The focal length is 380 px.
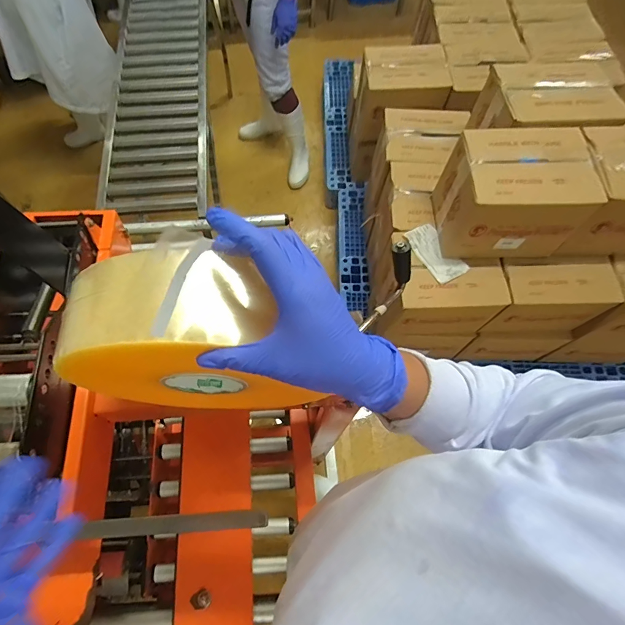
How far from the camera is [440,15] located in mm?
1774

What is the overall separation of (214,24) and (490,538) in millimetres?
2538

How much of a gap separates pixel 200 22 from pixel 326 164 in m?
0.850

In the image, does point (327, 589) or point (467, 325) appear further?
point (467, 325)

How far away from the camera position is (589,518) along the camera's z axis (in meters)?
0.183

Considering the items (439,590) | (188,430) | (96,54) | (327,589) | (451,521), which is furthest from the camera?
(96,54)

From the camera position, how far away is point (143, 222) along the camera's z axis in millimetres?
1016

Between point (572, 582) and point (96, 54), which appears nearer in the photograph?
point (572, 582)

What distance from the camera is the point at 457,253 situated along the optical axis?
49.43 inches

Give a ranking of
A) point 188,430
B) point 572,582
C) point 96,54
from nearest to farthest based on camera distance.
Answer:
point 572,582 < point 188,430 < point 96,54

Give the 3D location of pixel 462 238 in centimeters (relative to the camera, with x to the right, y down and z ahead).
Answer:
(44.3, -21.5, 121.0)

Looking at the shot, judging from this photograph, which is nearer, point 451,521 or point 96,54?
point 451,521

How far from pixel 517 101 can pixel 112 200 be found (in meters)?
1.175

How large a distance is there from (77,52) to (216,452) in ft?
5.391

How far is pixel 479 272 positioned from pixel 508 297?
12.1 cm

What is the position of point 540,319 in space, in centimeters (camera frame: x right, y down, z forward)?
(73.4, 3.0, 131.7)

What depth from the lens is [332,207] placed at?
1958mm

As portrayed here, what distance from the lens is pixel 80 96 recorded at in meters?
1.565

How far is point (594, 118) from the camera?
1.155 m

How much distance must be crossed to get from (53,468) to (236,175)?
2.050m

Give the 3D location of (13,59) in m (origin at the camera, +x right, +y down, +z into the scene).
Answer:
(-1.238, -1.040, 1.542)

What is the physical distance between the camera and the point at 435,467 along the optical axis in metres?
0.271

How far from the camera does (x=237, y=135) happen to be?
226.9 cm
